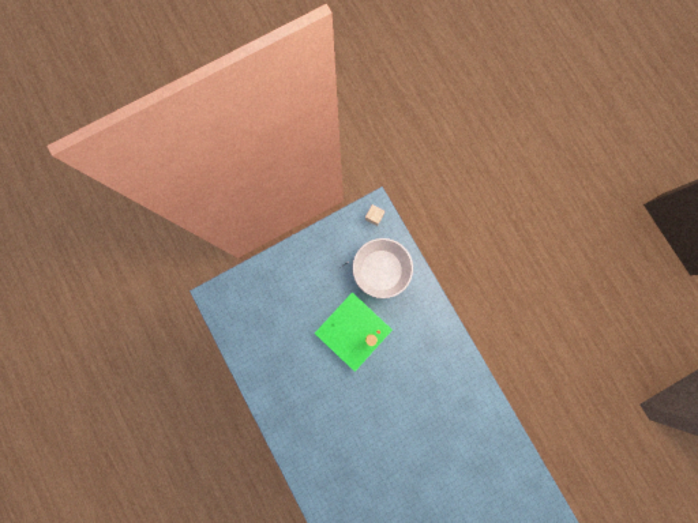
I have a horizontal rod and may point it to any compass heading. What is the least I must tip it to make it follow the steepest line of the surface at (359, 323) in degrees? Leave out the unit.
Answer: 0
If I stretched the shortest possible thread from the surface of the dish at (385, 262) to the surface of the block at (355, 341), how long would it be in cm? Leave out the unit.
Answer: 2.5
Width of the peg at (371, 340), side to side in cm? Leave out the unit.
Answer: 2.2
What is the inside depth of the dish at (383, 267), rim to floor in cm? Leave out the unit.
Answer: 4.8
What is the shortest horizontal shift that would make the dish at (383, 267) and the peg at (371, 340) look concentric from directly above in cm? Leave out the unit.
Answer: 16.0
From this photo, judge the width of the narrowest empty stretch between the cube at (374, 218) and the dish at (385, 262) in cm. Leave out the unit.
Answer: 4.1
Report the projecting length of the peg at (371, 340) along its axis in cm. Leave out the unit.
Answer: 5.8
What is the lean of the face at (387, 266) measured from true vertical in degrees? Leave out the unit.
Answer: 90
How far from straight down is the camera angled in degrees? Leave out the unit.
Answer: 8
